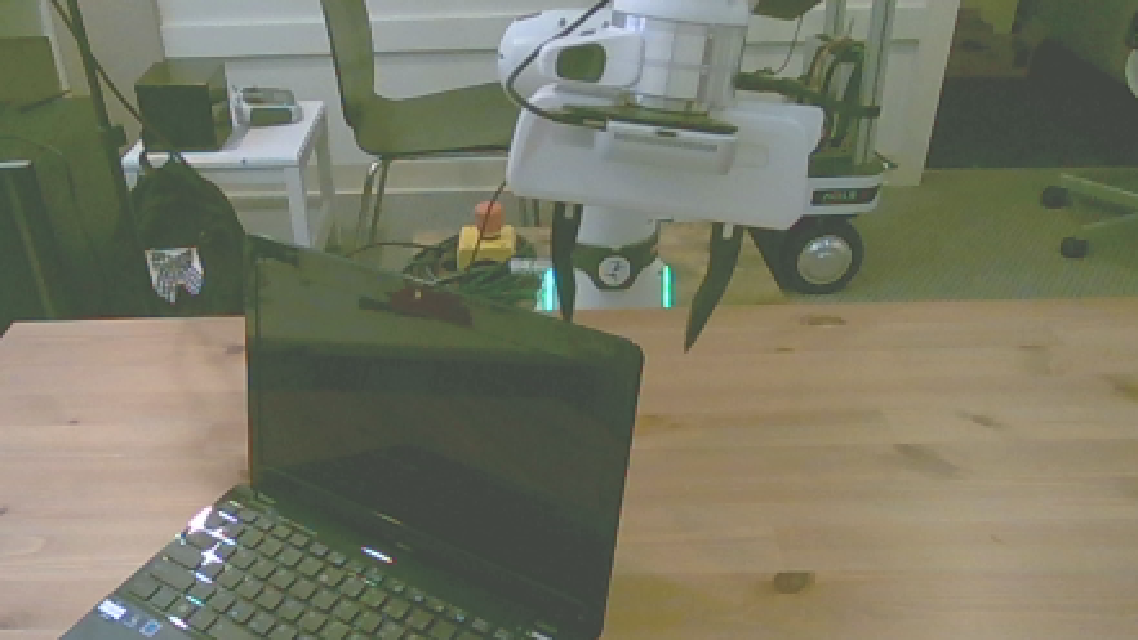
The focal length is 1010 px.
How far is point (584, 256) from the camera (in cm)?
70.6
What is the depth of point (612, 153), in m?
0.668
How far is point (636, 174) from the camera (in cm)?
67.1
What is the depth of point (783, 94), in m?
0.654
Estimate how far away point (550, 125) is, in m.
0.664
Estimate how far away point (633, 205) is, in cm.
68.0
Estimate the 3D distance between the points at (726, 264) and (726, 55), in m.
0.143
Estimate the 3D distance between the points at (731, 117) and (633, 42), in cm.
8.3
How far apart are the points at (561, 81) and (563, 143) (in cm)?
4.4
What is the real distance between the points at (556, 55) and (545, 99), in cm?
2.8
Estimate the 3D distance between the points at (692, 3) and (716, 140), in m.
0.092
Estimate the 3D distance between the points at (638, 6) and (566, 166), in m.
0.110
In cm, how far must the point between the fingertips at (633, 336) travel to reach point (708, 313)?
5.7
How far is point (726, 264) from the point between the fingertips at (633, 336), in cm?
8.5
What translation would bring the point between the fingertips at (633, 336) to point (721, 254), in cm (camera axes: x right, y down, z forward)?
5.3, -5.5, -4.4
